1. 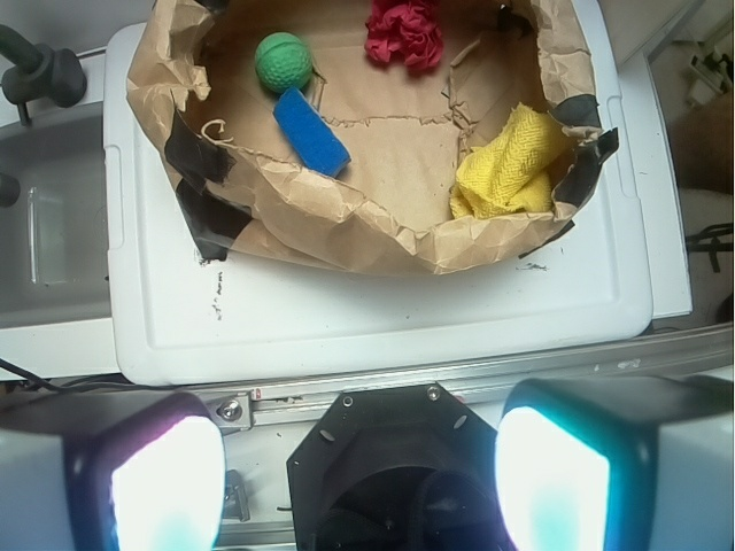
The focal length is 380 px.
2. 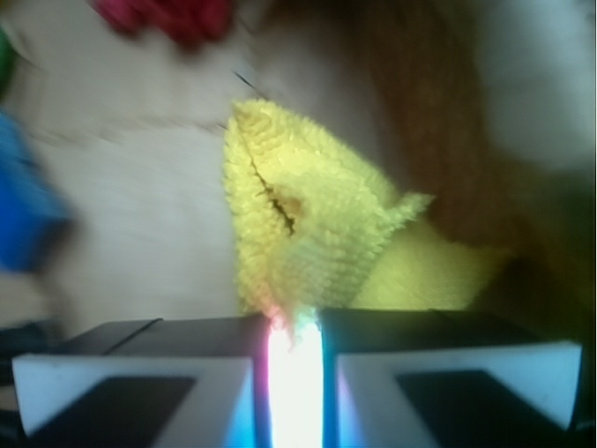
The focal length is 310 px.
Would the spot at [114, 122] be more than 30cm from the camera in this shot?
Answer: no
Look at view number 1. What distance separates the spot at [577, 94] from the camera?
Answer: about 18.1cm
